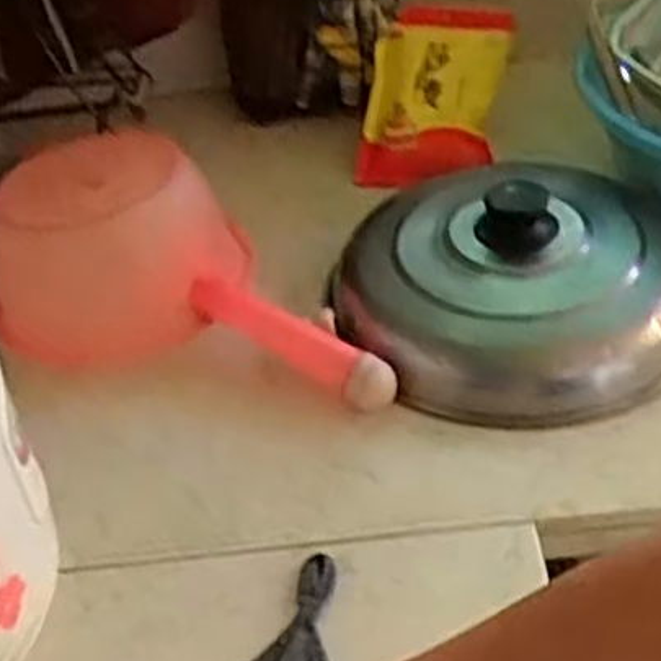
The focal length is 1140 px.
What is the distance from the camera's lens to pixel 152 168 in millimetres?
816

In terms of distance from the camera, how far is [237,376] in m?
0.773

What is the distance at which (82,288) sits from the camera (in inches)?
32.18

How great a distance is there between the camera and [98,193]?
798mm

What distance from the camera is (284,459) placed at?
717mm

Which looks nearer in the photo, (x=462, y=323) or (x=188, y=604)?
(x=188, y=604)

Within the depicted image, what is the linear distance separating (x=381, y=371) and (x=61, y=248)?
24.5 centimetres

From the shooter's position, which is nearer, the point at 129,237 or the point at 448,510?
the point at 448,510

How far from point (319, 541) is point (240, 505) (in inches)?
2.15

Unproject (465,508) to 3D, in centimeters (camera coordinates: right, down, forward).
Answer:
(8.1, 10.6, 67.4)

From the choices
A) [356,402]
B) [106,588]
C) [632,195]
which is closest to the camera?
[106,588]

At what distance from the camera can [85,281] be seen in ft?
2.672

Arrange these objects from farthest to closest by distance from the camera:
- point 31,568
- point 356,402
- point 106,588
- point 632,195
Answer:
point 632,195
point 356,402
point 106,588
point 31,568

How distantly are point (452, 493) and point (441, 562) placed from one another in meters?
0.050

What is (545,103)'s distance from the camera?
117.4 centimetres

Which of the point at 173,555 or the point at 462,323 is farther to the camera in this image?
the point at 462,323

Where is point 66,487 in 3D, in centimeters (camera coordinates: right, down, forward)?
(-16.7, 9.9, 72.4)

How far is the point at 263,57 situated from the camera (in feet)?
3.435

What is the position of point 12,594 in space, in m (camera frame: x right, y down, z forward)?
(-0.162, 0.135, 0.583)

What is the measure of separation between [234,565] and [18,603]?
0.129m

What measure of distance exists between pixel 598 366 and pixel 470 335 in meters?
0.086

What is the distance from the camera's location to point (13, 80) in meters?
0.903

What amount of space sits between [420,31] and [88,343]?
0.411 m
